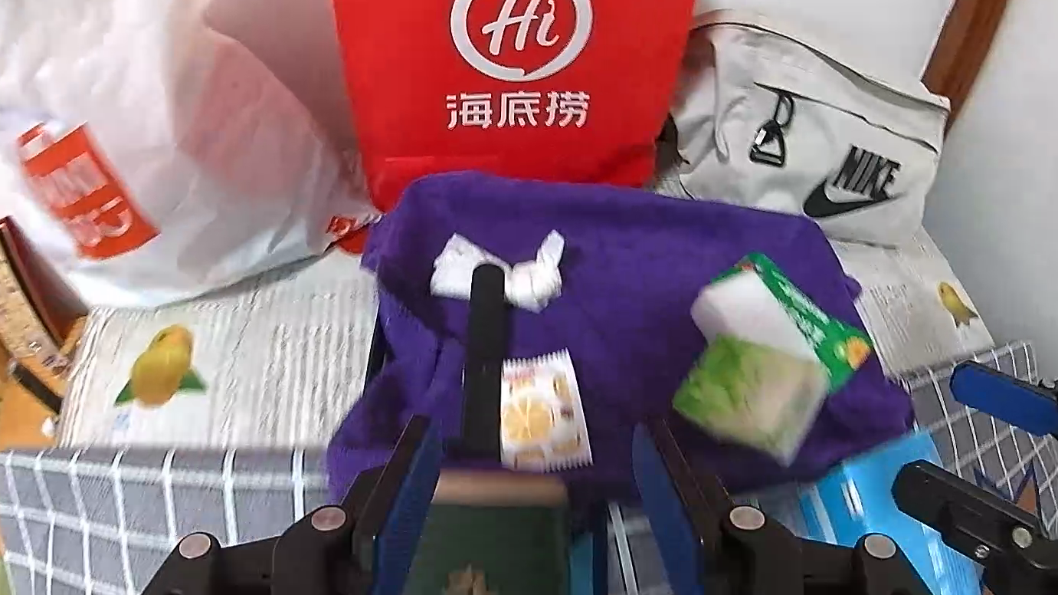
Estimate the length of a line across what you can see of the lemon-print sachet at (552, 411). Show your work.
True span ≈ 4.6 cm
Endpoints: (500, 420), (582, 407)
Span in pixels = √((582 - 500)² + (420 - 407)²) = 83 px
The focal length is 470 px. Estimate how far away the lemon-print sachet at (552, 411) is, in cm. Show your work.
Distance = focal length × true span / span in pixels = 470 × 4.6 / 83 = 26.0 cm
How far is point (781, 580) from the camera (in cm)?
5.9
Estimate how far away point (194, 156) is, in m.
0.19
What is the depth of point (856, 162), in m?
0.33
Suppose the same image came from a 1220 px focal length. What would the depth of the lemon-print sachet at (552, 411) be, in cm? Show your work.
Distance = focal length × true span / span in pixels = 1220 × 4.6 / 83 = 67.6 cm
